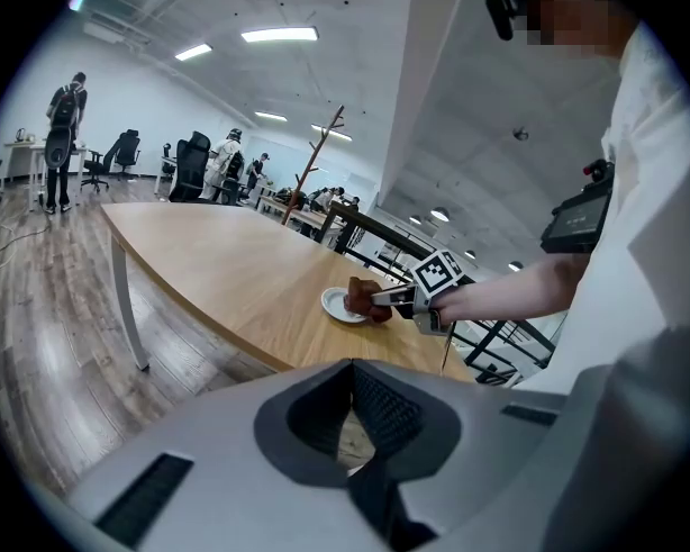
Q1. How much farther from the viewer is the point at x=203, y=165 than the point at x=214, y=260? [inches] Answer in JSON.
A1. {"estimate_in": 40.1}

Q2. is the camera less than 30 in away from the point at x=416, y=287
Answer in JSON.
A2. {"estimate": true}

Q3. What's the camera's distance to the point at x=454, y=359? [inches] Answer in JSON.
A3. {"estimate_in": 17.7}

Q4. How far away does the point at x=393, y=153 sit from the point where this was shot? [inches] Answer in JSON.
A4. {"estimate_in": 87.0}

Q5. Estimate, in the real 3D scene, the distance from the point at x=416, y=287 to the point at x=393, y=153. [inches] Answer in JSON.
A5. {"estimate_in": 108.7}

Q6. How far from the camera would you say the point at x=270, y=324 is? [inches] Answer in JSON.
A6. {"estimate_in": 10.4}

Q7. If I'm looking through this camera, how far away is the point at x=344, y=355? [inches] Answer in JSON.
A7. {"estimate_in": 11.1}

